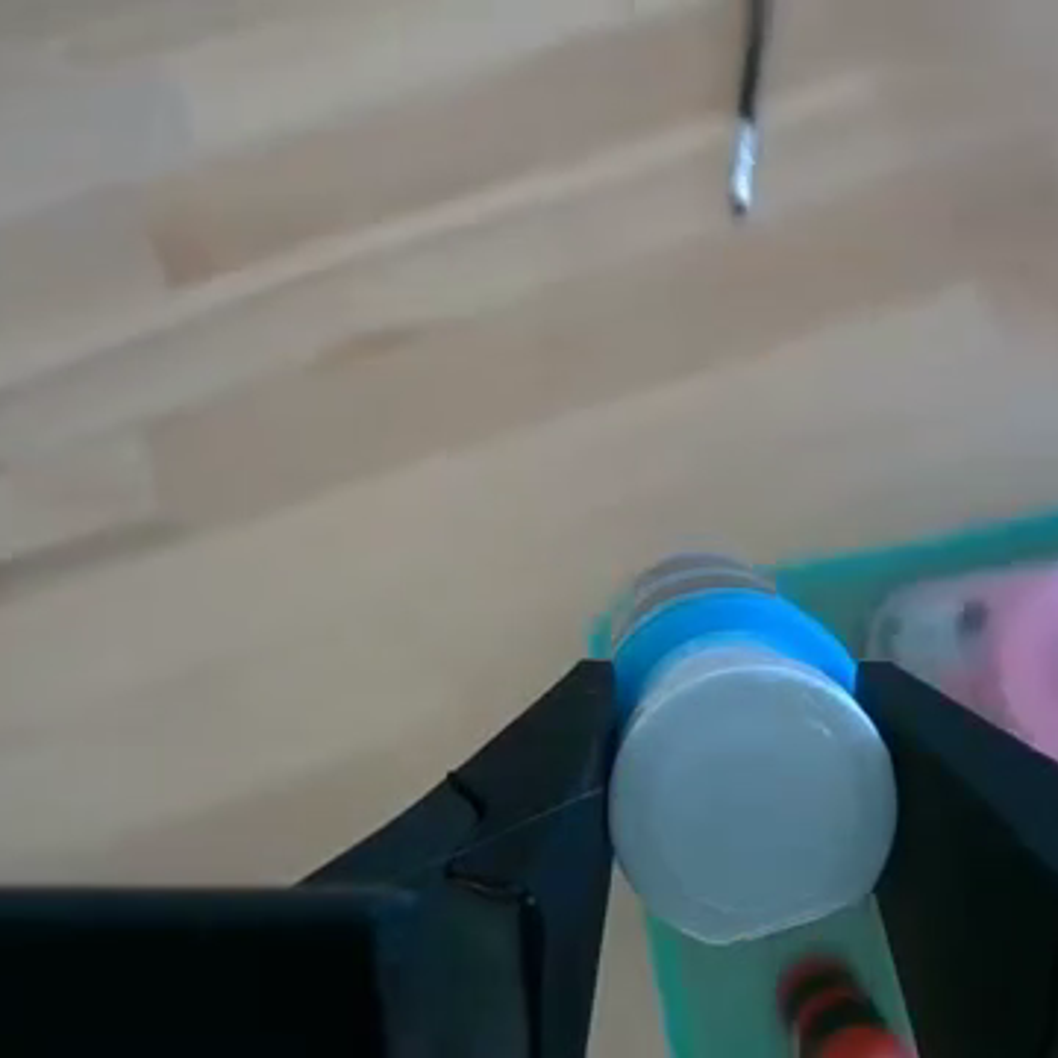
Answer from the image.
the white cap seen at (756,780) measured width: 2.7cm
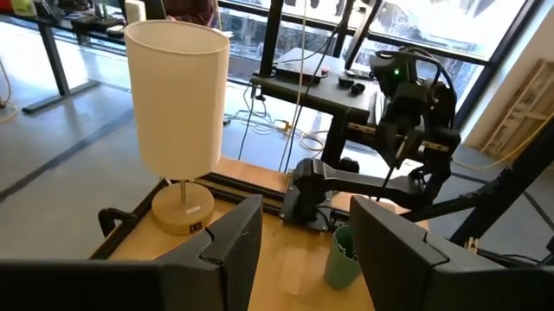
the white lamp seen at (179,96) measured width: 14.3cm
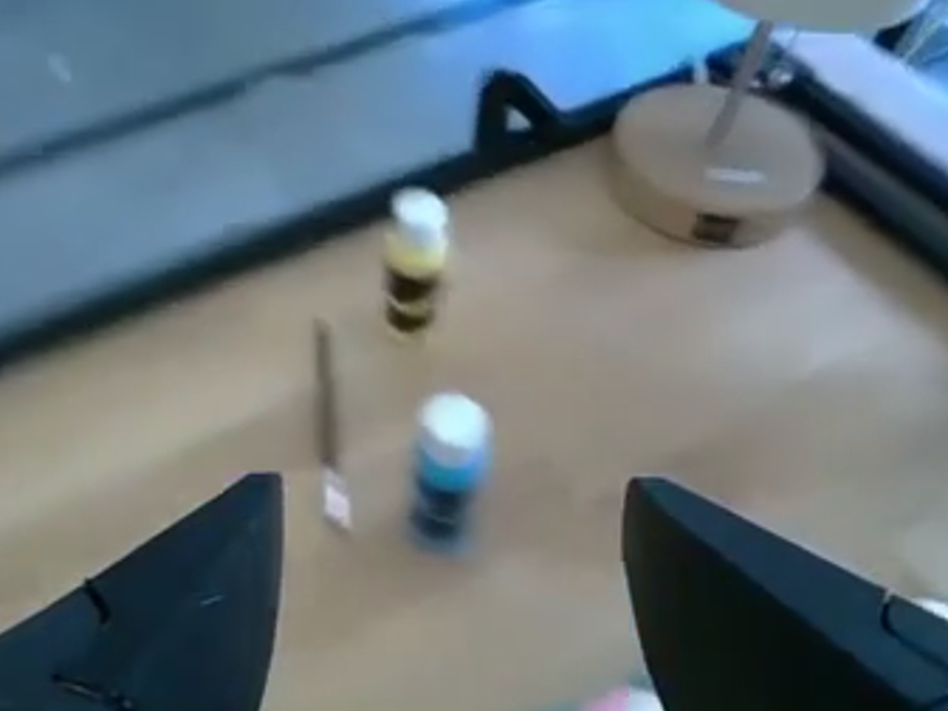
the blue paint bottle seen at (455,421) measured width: 3.2cm
